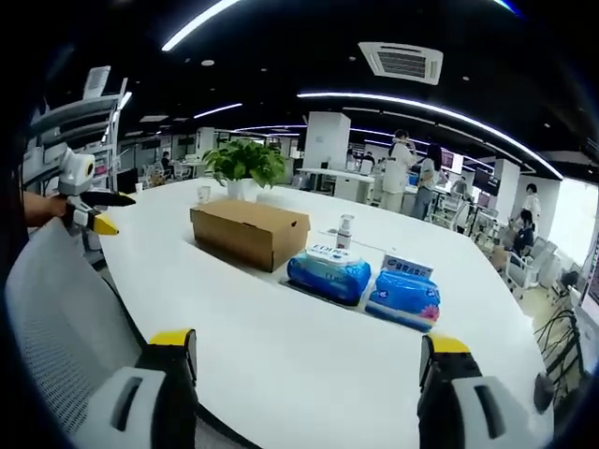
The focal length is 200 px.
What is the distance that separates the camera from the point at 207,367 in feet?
0.618

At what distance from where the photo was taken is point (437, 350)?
0.076 m

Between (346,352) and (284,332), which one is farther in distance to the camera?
(284,332)

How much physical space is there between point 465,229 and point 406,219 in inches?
131.30

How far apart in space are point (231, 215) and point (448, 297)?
0.549 metres

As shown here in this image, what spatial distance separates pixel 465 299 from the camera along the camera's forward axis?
35.5 centimetres

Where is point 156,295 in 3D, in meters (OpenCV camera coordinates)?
(-0.283, 0.099, 0.280)

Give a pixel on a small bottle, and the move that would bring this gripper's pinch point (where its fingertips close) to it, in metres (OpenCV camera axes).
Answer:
(345, 231), offset (0.070, -0.078, 0.292)

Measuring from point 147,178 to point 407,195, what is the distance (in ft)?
20.095

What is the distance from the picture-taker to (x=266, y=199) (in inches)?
39.24

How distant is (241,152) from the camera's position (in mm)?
720

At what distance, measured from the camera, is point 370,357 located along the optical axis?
233 mm

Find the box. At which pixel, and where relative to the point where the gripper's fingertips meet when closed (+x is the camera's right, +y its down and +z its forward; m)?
(248, 231), offset (-0.134, -0.077, 0.267)

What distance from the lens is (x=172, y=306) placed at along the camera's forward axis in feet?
0.878

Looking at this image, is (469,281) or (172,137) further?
(172,137)

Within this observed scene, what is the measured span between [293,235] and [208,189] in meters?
0.622

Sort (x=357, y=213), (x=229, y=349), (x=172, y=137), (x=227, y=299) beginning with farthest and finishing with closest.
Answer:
(x=172, y=137) > (x=357, y=213) > (x=227, y=299) > (x=229, y=349)

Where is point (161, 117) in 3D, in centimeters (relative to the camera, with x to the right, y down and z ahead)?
(-459.7, -392.6, 395.2)

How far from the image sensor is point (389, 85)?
2.672m
